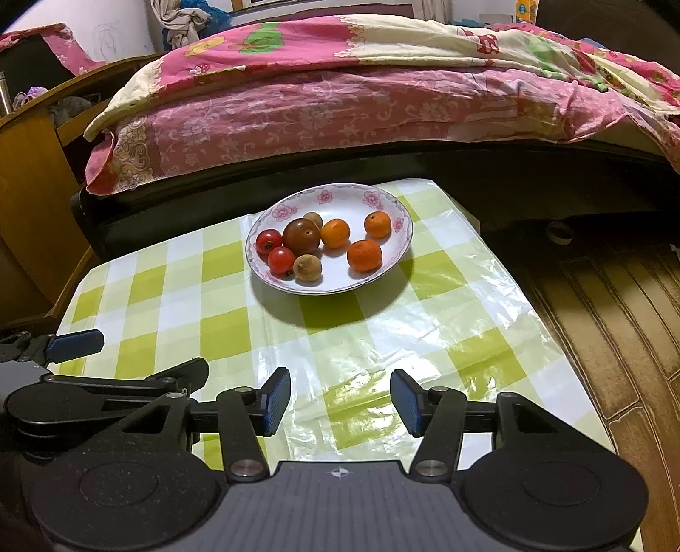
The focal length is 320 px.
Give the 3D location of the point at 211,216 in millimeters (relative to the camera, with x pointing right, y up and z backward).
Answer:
(-195, 123, -431)

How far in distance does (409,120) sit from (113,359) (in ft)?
1.598

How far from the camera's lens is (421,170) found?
17.01 inches

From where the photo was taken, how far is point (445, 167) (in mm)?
431

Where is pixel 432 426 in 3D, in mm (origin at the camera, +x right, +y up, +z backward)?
(22, -32, -73)

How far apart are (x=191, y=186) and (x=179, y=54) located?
0.271 meters

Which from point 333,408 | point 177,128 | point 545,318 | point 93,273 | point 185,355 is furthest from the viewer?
point 545,318

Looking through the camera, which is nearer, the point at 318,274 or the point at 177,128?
the point at 318,274

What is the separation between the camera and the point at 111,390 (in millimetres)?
110

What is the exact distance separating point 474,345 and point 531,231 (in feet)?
2.275

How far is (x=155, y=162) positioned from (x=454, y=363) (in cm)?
46.5

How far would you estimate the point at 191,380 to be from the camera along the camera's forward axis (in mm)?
161

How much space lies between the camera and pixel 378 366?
0.267 m

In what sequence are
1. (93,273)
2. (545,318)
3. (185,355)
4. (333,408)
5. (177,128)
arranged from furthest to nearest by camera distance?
(545,318) > (93,273) > (177,128) > (185,355) > (333,408)

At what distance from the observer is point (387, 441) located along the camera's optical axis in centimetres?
22.3

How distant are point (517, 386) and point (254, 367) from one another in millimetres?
235

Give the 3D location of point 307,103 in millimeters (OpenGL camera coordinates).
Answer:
(-46, 257, -356)

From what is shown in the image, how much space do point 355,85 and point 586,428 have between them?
46.6 cm

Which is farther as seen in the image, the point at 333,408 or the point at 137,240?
the point at 137,240

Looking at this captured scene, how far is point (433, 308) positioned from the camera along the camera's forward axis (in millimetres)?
297

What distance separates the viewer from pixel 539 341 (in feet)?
0.821

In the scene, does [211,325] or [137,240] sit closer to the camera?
[211,325]

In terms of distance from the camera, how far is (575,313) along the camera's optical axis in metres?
0.585
